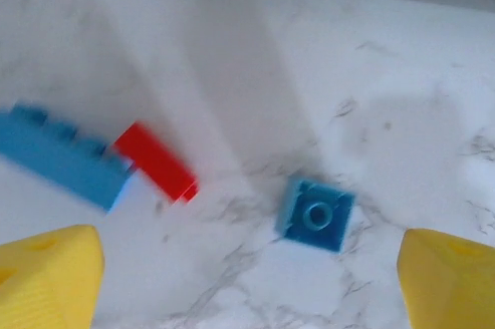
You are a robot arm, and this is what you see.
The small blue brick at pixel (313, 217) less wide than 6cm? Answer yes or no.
Yes
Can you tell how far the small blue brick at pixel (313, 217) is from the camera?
I'd estimate 19.8cm.
